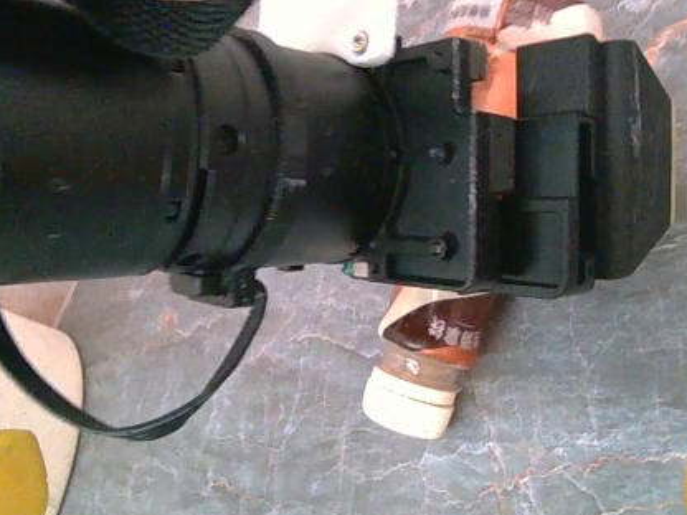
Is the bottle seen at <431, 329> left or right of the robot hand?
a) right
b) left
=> a
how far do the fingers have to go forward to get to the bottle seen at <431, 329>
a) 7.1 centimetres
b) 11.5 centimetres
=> b
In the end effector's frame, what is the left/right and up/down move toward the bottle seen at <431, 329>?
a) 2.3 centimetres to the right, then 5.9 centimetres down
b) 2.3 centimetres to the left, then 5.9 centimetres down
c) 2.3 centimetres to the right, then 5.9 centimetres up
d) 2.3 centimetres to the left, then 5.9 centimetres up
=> a
